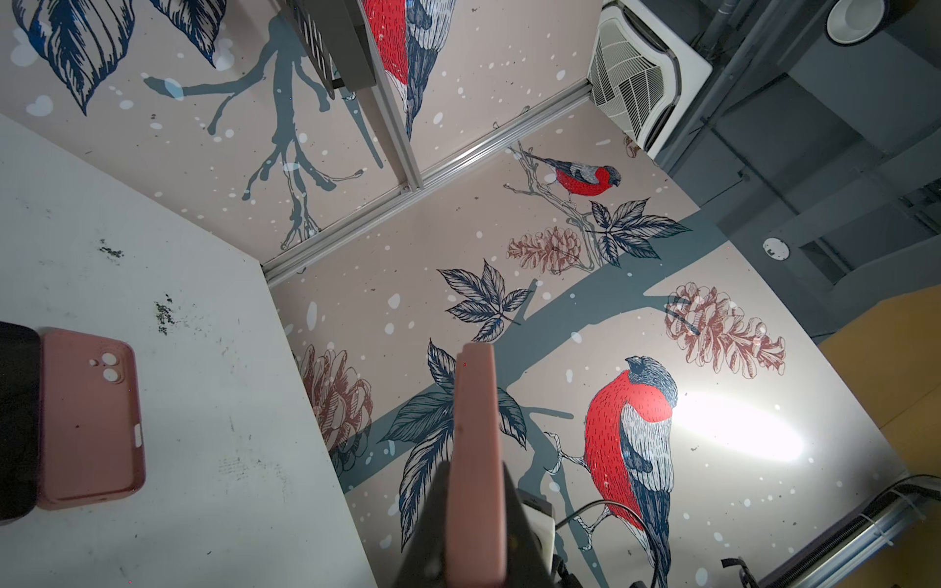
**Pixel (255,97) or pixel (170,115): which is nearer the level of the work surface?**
pixel (170,115)

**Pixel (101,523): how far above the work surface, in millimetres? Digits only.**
0

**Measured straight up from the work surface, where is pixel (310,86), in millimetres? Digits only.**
304

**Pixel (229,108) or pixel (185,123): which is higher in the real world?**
pixel (229,108)

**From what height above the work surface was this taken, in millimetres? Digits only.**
330

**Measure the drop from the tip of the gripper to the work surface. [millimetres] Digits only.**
312

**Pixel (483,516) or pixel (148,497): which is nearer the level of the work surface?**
pixel (148,497)

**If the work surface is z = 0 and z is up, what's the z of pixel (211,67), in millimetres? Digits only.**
201

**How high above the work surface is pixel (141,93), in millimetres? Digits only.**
109

